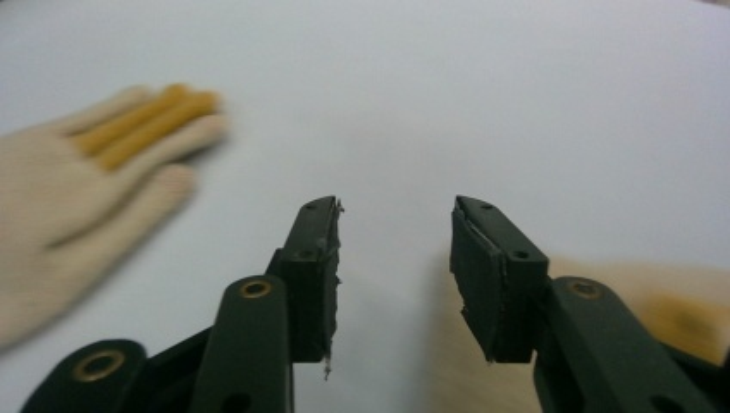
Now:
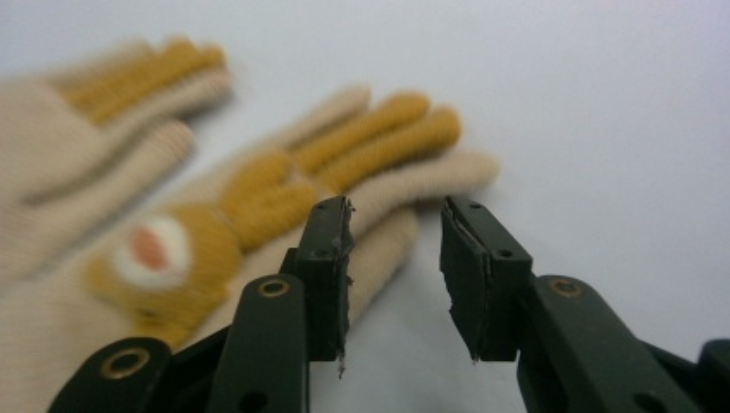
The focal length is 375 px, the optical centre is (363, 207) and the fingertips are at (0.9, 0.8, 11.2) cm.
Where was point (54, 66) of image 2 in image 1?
[60, 119]
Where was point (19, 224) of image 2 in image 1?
[44, 267]
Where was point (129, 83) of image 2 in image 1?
[133, 130]
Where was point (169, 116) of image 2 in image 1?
[172, 158]
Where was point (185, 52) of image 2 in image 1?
[185, 100]
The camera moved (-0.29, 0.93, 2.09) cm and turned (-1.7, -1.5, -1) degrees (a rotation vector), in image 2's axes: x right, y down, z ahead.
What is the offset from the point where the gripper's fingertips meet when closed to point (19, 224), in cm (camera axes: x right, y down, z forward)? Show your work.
Same point in image 1: (44, 267)
Lens distortion: small
Without the rotation = (44, 267) rotated by (1.7, 1.5, 1) degrees = (61, 249)
Parallax in x = 61 - 19 = 42 px
Pixels from centre = 61 - 363 = -302 px
Depth = (focal length * move right - pixels from centre * move ahead) / parallax = (375 * (-0.29) - (-302) * 2.09) / 42 = (-108.75 - (-631.18)) / 42 = 522.43 / 42 = 12.4 cm
Right of the camera = (x - centre x) * depth / focal length = (19 - 363) * 12.4 / 375 = -11.4 cm
Down from the camera = (y - centre y) * depth / focal length = (224 - 207) * 12.4 / 375 = 0.6 cm
Offset = (right, down, depth) - fingertips = (-11.4, 0.6, 12.4) - (0.9, 0.8, 11.2) = (-12.3, -0.2, 1.2) cm
If I closed now, would that point be between the fingertips? no
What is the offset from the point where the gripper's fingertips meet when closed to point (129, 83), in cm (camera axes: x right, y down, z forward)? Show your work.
Same point in image 1: (133, 130)
Lens distortion: small
Without the rotation = (133, 130) rotated by (1.7, 1.5, 1) degrees = (146, 116)
Parallax in y = 116 - 83 = 33 px
Pixels from centre = 116 - 207 = -91 px
Depth = (focal length * move down - pixels from centre * move ahead) / parallax = (375 * 0.93 - (-91) * 2.09) / 33 = (348.75 - (-190.19)) / 33 = 538.94 / 33 = 16.3 cm
Right of the camera ≈ -10.3 cm
Down from the camera ≈ -5.5 cm
Offset = (right, down, depth) - fingertips = (-10.3, -5.5, 16.3) - (0.9, 0.8, 11.2) = (-11.2, -6.3, 5.1) cm
If I closed now, would that point be between the fingertips? no
